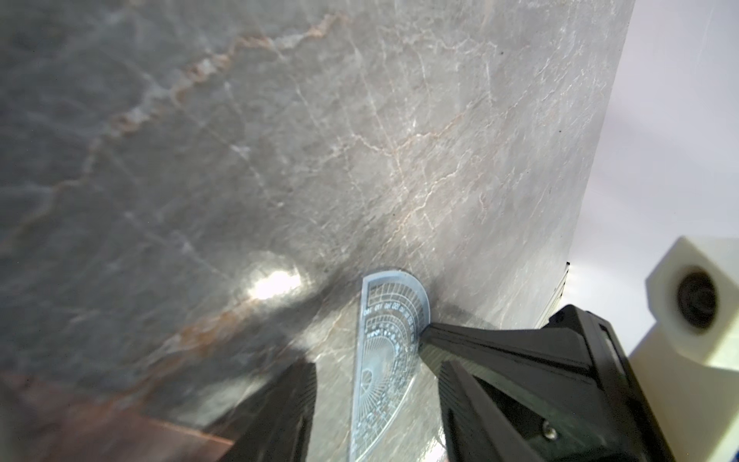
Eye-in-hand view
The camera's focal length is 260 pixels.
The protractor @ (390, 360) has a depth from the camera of 0.14 metres.
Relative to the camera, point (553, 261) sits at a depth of 0.39 metres.
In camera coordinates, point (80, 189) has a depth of 0.05 metres.
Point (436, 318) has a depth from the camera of 0.16 metres.
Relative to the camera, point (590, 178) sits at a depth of 0.43 metres.
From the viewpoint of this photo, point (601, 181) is 0.42 metres away.
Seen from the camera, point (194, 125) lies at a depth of 0.06 metres.
